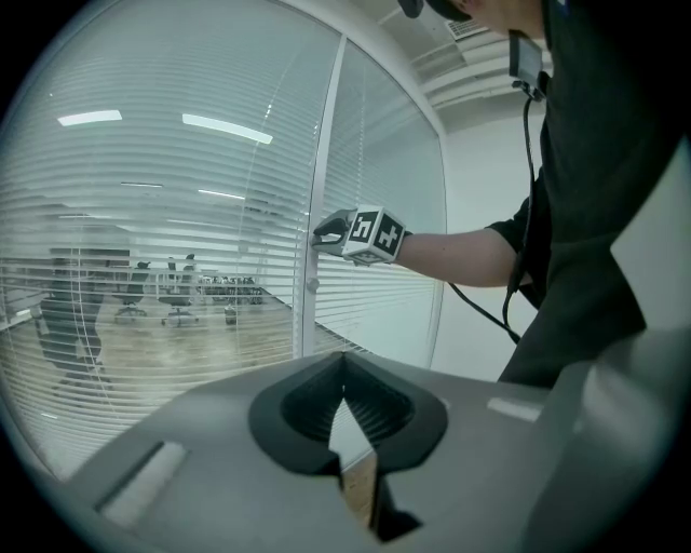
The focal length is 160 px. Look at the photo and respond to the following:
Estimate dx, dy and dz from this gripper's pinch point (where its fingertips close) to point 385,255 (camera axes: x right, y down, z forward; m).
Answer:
(0.056, -0.085, 0.148)

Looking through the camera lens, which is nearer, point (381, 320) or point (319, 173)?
point (319, 173)

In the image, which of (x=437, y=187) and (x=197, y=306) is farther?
(x=437, y=187)

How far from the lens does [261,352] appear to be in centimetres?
32.0

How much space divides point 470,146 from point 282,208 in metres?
1.233

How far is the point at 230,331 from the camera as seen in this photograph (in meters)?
0.278

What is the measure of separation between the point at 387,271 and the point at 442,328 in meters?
0.595

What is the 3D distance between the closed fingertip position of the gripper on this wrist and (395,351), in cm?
57.8

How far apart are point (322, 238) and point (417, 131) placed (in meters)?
0.804

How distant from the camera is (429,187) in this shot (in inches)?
27.17

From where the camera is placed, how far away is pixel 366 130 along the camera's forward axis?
432 millimetres

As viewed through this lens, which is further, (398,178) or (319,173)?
(398,178)

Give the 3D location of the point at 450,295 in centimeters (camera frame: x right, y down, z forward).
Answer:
(58.3, 11.5, 81.7)

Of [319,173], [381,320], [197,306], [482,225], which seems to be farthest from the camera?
[482,225]

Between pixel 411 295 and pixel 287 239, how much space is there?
522 millimetres

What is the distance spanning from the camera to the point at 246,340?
0.300 m

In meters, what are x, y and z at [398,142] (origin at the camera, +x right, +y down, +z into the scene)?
(0.211, -0.534, 0.531)

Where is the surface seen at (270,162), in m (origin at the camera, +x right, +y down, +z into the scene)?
(-0.179, -0.265, 0.320)

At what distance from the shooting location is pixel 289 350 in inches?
14.26

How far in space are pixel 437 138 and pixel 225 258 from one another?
4.389 feet

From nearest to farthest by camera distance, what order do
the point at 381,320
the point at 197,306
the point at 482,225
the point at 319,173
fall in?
the point at 197,306 → the point at 319,173 → the point at 381,320 → the point at 482,225

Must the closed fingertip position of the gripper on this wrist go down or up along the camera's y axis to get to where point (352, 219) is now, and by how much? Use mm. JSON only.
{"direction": "up", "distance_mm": 162}

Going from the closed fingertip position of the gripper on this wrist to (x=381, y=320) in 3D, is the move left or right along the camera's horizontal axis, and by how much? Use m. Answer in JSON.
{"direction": "right", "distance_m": 0.110}

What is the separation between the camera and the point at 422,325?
73.9 cm

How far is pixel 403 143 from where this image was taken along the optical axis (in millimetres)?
550

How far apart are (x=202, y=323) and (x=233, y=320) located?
0.062 m

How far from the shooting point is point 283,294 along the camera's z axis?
35.5 centimetres
